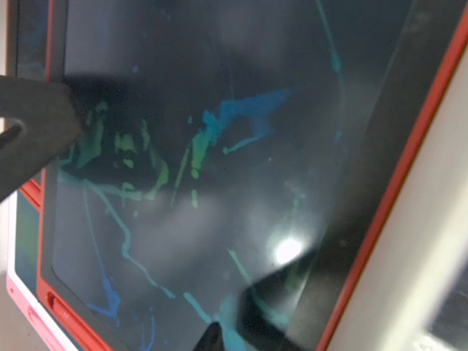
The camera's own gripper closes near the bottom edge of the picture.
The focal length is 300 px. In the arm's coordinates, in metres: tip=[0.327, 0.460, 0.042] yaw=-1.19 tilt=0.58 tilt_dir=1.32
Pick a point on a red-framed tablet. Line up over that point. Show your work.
Red-framed tablet: pixel (259, 40)
Spot straight below the gripper: (285, 335)
Offset right in the picture ≈ -0.003 m
Offset up in the picture ≈ 0.084 m
Picture right, in the arm's axes = (cos(yaw), sin(yaw)) = (cos(-1.19), sin(-1.19)) = (0.372, -0.928)
Picture up, in the arm's axes = (-sin(yaw), cos(yaw)) = (0.928, 0.372)
Move = offset right * picture right + offset up * picture up = -0.003 * (0.372, -0.928) + 0.084 * (0.928, 0.372) = (0.077, 0.034) m
New position = tip + move = (0.327, 0.460) + (0.077, 0.034) = (0.404, 0.494) m
Distance to move = sqrt(0.077^2 + 0.034^2) = 0.084 m
Lined up before the move (within 0.02 m)? 0.084 >= 0.02, so no
